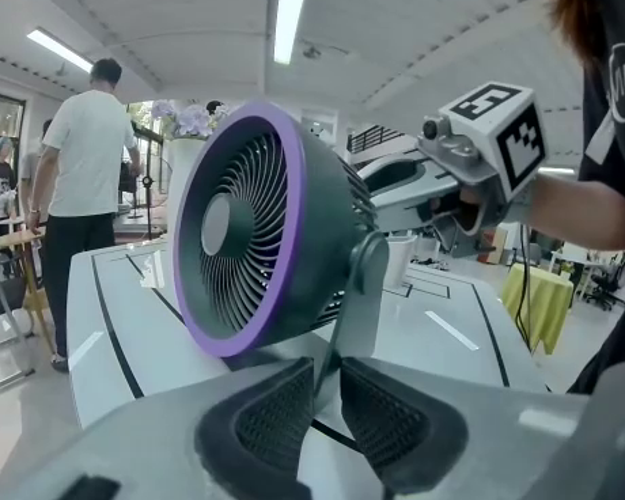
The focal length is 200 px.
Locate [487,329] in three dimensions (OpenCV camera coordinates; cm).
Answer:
(24.4, 11.1, 22.0)

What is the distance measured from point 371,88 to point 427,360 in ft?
12.784

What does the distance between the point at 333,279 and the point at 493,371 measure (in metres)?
0.210

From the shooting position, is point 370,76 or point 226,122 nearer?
point 226,122

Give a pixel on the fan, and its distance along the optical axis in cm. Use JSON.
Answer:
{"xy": [249, 234], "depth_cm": 12.1}

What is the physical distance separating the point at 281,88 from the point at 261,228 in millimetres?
4160

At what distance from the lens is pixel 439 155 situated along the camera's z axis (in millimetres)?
155

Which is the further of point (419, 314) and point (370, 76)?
point (370, 76)

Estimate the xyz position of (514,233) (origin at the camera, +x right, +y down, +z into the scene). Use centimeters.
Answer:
(511.3, -47.5, 386.4)

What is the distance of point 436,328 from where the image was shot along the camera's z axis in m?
0.231

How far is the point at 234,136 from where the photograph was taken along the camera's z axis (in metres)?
0.139

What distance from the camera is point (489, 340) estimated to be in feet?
0.647

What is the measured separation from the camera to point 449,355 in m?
0.180

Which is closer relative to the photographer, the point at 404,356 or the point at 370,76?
the point at 404,356

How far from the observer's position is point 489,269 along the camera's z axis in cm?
346.4

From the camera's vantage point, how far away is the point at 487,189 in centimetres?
12.0

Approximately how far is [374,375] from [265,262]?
0.080 metres

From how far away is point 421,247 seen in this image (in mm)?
3911
